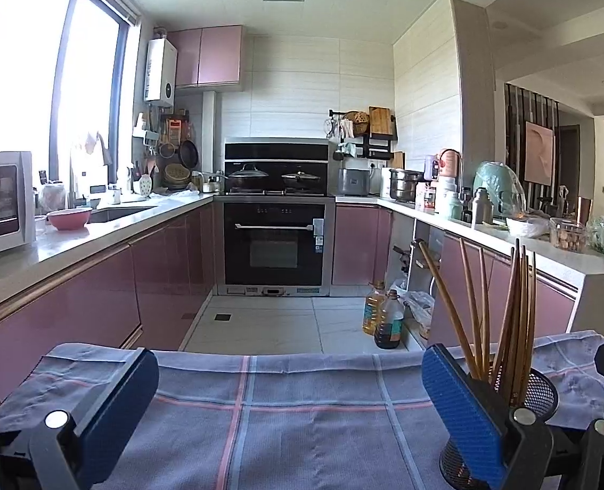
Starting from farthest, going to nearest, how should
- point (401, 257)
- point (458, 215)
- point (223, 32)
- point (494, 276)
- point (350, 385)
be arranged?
point (223, 32) → point (401, 257) → point (458, 215) → point (494, 276) → point (350, 385)

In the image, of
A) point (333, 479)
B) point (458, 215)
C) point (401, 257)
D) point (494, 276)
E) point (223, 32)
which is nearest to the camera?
point (333, 479)

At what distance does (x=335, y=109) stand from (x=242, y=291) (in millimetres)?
1776

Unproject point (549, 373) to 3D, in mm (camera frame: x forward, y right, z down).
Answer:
(340, 354, 177)

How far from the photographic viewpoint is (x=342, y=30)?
2423mm

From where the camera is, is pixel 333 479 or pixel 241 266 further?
pixel 241 266

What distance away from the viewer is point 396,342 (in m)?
1.801

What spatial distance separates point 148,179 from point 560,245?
7.766 feet

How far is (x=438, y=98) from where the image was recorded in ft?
6.319

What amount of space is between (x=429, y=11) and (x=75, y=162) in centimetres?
244.3

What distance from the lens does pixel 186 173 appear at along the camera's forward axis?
2.619 meters

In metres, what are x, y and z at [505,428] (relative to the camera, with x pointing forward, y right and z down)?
(0.063, 0.053, 0.046)

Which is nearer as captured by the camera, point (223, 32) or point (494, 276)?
point (494, 276)

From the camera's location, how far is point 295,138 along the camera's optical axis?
9.148ft

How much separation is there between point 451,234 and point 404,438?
1184 mm

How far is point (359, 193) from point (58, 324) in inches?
88.79

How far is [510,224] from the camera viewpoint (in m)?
1.054

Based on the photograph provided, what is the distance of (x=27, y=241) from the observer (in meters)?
0.615

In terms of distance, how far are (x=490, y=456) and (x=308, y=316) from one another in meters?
2.179

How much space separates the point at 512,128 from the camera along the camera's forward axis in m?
2.929

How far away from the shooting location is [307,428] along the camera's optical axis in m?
0.291

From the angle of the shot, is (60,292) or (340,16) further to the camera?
(340,16)

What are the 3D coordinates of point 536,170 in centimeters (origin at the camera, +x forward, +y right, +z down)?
(297.0, 267.6, -87.0)
